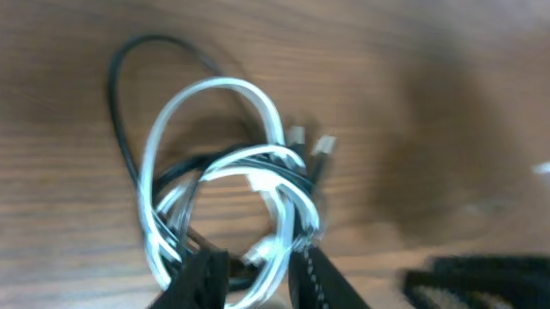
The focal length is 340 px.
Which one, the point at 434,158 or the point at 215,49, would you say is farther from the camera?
the point at 434,158

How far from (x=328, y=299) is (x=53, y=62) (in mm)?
184

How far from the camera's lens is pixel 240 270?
0.712ft

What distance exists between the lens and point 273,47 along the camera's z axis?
9.60 inches

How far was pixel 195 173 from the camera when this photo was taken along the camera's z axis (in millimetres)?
205

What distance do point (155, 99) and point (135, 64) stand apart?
0.077 feet

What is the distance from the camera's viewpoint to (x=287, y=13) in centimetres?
25.3

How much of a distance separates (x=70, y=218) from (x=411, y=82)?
11.64 inches

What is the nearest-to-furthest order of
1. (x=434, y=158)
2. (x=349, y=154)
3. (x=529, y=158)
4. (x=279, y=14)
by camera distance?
(x=279, y=14) < (x=349, y=154) < (x=434, y=158) < (x=529, y=158)

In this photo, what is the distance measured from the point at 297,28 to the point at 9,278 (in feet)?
0.77

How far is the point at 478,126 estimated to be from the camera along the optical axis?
0.37m

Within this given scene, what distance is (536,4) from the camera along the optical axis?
46.3cm

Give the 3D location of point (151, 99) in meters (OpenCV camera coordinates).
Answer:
(-0.074, -0.033, 0.197)

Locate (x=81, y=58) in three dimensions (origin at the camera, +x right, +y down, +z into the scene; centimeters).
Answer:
(-10.7, -5.3, 17.9)

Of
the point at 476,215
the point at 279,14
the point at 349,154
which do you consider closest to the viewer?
the point at 279,14

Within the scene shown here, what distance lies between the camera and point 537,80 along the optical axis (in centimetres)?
44.4

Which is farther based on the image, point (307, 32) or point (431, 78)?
point (431, 78)

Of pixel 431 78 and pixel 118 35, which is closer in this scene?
pixel 118 35

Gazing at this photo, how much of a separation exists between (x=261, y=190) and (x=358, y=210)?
3.52 inches

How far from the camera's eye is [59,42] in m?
0.17

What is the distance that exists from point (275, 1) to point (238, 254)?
0.18m

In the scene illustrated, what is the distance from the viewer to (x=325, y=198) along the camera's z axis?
25.6 centimetres

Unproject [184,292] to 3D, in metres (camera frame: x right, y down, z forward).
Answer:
(-0.018, 0.027, 0.066)
